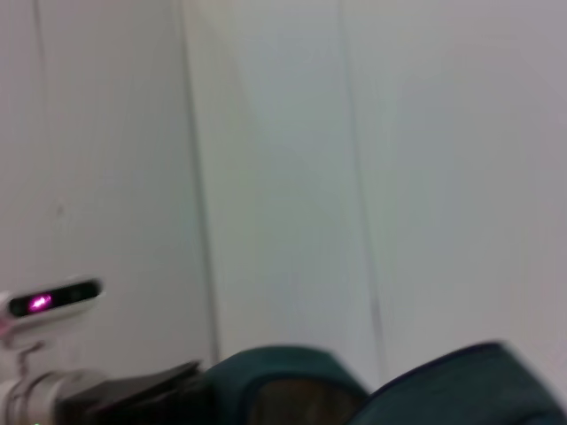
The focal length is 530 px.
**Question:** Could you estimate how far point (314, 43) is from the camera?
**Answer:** around 2.8 feet

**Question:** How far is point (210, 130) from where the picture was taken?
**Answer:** around 4.5 feet

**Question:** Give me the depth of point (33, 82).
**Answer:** around 4.5 feet

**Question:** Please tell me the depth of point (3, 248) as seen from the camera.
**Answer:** around 4.4 feet

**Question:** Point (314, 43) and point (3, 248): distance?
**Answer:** around 3.2 feet

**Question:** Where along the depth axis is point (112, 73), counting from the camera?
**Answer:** around 4.7 feet

